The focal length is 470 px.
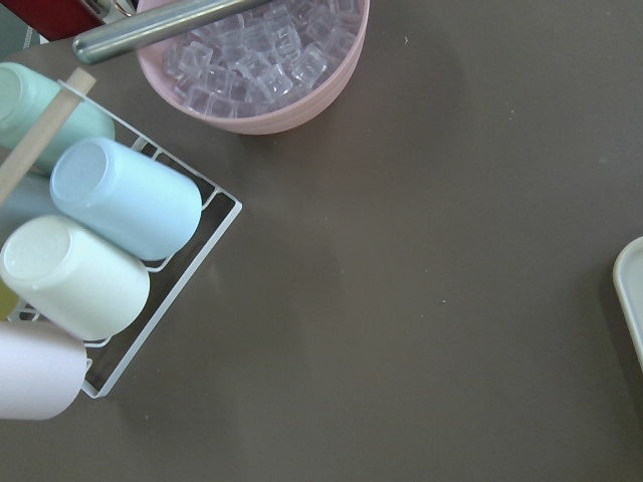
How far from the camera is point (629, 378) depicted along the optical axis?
14.22 inches

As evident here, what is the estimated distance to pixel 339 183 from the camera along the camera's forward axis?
43.5 centimetres

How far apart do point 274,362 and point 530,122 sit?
310mm

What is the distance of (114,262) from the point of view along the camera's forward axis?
328 mm

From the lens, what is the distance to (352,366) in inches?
15.79

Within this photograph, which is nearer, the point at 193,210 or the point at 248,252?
the point at 193,210

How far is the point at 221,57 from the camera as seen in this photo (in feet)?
1.32

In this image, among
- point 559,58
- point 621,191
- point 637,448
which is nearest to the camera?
point 637,448

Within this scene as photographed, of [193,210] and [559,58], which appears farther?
[559,58]

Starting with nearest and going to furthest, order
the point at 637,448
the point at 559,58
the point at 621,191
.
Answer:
the point at 637,448
the point at 621,191
the point at 559,58

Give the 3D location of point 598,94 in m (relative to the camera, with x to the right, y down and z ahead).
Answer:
(0.241, -0.130, 0.407)

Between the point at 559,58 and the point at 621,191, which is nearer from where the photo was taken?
the point at 621,191

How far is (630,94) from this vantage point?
0.40 meters

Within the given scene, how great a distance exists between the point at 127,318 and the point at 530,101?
384 millimetres

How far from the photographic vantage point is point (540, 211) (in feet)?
1.30

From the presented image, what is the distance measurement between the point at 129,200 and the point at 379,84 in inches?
10.19

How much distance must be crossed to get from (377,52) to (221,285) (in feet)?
0.88

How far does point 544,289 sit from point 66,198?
1.191 ft

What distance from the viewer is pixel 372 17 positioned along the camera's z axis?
0.46 meters

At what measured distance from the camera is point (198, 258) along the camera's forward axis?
0.44 meters

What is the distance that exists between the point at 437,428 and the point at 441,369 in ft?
0.15

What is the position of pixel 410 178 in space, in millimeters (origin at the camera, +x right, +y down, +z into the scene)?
(80, -59, 423)

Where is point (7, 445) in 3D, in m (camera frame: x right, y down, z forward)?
(-0.302, 0.194, 0.445)
